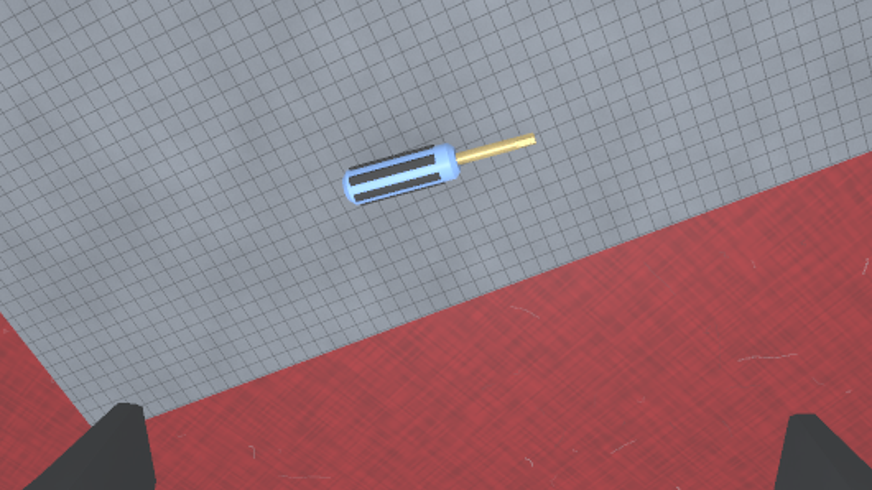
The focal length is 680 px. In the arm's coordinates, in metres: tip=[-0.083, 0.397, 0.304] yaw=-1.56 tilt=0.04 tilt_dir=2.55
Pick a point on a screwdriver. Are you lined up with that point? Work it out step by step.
Screwdriver: at (418, 170)
Where the gripper would land: (481, 77)
Error right in the picture ≈ -0.031 m
Error up in the picture ≈ -0.044 m
Picture right, in the arm's axes = (cos(yaw), sin(yaw)) = (cos(-1.56), sin(-1.56)) = (0.011, -1.000)
Picture up, in the arm's axes = (-sin(yaw), cos(yaw)) = (1.000, 0.011)
Move = error right · picture right + error up · picture up = -0.031 · (0.011, -1.000) + (-0.044) · (1.000, 0.011) = (-0.044, 0.031) m
Goal = tip + move = (-0.083, 0.397) + (-0.044, 0.031) = (-0.127, 0.428) m
Length of the move = √((-0.044)² + 0.031²) = 0.054 m
Lined up (within 0.02 m)? 0.054 ≥ 0.02, so no
